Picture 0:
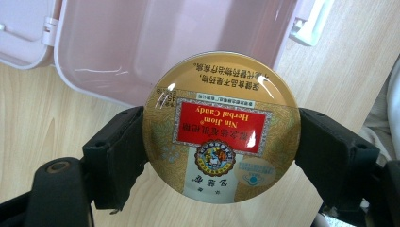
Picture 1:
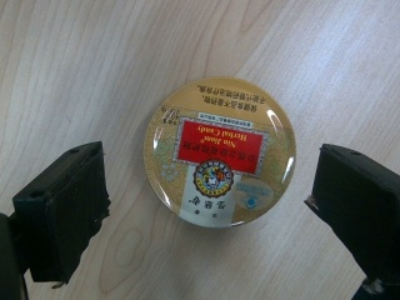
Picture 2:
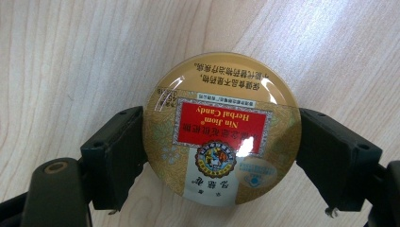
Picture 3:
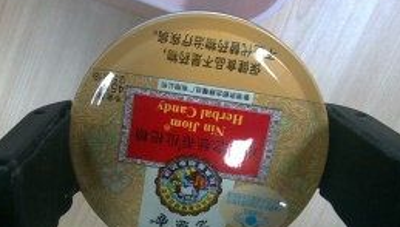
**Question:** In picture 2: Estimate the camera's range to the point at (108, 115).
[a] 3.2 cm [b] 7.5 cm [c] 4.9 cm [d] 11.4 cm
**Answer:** d

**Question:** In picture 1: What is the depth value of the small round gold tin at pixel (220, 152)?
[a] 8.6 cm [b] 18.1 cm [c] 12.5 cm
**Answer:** c

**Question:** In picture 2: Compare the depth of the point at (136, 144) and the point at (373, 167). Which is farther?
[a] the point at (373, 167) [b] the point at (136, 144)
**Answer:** b

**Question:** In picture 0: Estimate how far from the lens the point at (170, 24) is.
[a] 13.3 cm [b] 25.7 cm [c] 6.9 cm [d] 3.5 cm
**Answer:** b

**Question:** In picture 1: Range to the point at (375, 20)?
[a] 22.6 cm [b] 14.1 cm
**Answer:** b

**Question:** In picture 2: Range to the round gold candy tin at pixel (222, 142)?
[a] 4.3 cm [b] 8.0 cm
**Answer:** b

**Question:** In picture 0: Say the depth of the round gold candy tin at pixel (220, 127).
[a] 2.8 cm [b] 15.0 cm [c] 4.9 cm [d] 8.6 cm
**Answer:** d

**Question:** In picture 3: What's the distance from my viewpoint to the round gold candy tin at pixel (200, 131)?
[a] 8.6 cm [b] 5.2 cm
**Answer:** a

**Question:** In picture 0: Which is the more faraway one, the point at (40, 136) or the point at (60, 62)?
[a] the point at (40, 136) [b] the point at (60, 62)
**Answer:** a

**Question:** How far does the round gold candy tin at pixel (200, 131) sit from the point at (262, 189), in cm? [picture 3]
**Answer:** 2.3 cm.

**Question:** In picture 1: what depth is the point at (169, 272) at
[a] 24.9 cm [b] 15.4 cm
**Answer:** b

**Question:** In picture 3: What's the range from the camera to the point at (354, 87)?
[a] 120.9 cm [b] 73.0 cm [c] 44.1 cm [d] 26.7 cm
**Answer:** d

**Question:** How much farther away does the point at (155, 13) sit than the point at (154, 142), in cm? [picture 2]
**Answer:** 2.0 cm.

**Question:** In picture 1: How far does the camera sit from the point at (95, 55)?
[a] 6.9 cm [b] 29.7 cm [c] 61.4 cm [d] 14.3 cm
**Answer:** d

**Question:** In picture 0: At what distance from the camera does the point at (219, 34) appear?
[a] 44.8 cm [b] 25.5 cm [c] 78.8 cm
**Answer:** b

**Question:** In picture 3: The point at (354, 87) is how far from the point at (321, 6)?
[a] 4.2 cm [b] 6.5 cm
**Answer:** b

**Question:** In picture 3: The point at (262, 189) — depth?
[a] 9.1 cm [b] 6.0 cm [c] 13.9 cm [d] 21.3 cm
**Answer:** a

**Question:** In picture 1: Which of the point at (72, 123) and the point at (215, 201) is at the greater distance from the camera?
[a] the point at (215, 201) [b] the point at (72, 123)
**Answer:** b

